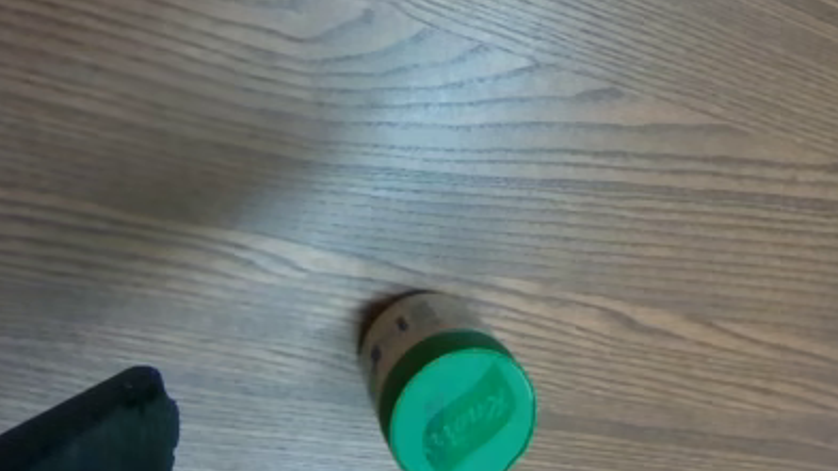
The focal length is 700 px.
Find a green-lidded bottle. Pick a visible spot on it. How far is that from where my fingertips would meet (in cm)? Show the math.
Where the fingertips would meet: pixel (505, 408), depth: about 9.5 cm
Green-lidded bottle: pixel (453, 395), depth: about 28.9 cm
Forward = object depth - fingertip depth = 28.9 - 9.5 = 19.4 cm
Right of the fingertips: about -2.4 cm
Down from the fingertips: about 6.3 cm
Distance = sqrt(forward^2 + right^2 + down^2) = sqrt(19.4^2 + (-2.4)^2 + 6.3^2) = 20.5 cm
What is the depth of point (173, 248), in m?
0.33
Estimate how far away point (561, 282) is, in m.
0.40
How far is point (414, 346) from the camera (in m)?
0.30
